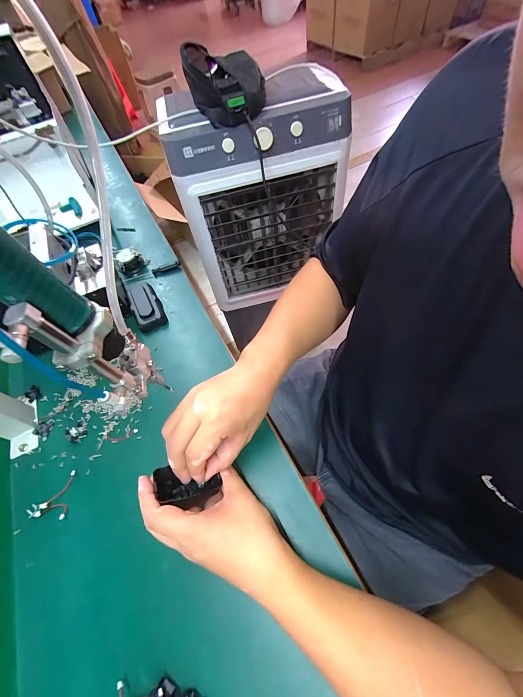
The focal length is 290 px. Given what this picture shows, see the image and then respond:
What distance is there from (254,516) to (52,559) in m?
0.260

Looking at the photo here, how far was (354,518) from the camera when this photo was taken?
467 mm

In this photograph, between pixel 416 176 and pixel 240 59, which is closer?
pixel 416 176

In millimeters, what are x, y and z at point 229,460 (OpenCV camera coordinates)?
(-36, 125, 327)

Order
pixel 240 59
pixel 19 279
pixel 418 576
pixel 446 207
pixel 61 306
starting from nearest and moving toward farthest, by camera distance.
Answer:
pixel 19 279 < pixel 61 306 < pixel 446 207 < pixel 418 576 < pixel 240 59

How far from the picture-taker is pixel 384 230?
0.963 ft

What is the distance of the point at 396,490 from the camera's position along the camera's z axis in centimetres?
39.1

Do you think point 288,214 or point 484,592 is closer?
point 484,592

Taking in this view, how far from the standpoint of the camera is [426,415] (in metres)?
0.298

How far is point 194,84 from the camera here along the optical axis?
0.593 meters

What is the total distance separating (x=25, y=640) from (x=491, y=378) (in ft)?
1.703

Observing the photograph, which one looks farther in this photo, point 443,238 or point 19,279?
point 443,238

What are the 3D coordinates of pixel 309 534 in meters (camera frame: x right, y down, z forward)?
(0.054, 0.211, 0.333)

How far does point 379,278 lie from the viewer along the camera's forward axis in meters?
0.306

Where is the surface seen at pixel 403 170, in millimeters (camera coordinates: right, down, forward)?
(124, -157, 259)

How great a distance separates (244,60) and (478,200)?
2.289 ft

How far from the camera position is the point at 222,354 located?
50.2 cm

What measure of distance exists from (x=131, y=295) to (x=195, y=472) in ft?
1.203

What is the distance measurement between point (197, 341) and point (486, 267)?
402 millimetres

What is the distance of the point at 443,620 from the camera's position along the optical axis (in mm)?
430

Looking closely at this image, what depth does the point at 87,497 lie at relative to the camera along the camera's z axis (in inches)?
15.05

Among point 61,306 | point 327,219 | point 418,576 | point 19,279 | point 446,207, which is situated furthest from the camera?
point 327,219

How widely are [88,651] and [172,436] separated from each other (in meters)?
0.239
